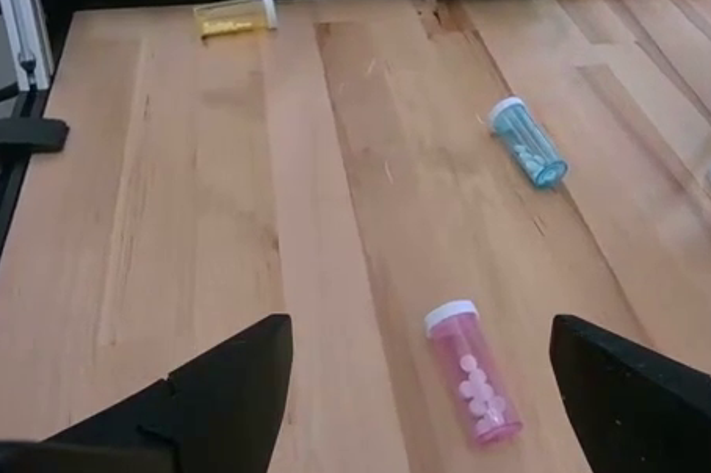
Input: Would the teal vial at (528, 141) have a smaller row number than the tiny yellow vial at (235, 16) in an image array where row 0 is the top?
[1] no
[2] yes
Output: 1
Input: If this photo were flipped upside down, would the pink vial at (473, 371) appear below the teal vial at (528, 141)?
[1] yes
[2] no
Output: 2
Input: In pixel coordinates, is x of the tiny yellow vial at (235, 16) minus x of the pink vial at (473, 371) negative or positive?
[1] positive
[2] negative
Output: 2
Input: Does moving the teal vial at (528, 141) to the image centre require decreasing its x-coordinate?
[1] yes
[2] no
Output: 1
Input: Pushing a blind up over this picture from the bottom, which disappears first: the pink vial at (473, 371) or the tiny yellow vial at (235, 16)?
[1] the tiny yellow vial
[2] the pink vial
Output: 2
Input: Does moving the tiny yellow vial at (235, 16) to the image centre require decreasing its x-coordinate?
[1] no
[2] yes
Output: 1
